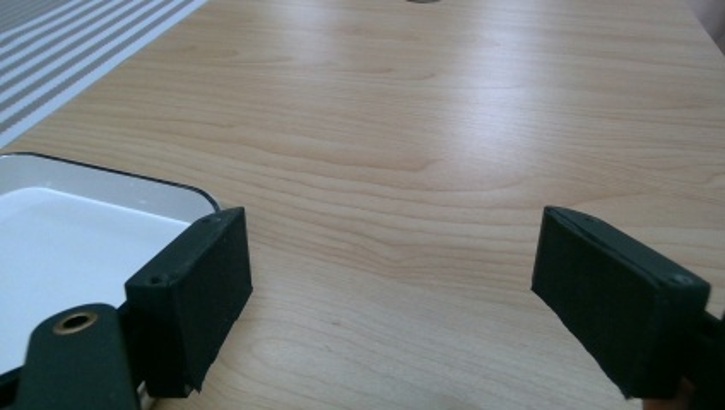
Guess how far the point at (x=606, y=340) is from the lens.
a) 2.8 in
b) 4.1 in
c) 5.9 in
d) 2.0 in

a

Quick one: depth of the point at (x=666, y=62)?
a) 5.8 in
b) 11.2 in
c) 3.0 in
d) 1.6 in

b

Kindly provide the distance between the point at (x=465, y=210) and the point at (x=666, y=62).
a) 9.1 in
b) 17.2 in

a

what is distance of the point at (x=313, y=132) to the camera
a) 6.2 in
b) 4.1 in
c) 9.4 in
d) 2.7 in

c

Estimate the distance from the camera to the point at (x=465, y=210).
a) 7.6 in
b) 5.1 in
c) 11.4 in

a

